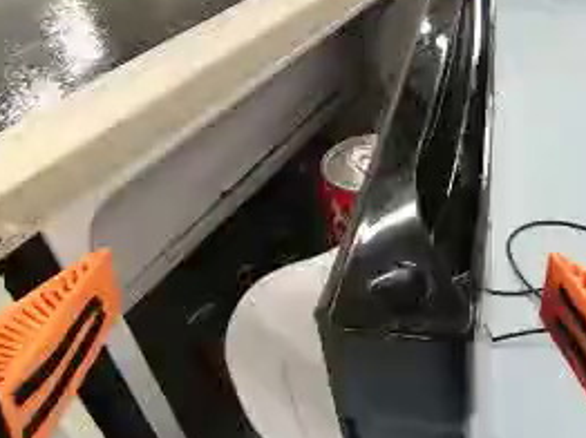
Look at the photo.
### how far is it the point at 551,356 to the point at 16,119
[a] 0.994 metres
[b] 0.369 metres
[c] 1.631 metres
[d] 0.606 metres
[a] 0.994 metres

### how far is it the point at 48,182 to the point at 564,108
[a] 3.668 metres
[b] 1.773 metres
[b] 1.773 metres

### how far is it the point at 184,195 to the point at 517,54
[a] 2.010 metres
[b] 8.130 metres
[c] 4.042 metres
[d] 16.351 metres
[a] 2.010 metres

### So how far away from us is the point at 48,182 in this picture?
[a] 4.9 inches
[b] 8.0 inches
[b] 8.0 inches

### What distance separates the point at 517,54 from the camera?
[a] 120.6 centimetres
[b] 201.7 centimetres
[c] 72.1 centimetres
[b] 201.7 centimetres

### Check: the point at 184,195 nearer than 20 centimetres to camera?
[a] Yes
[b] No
[b] No

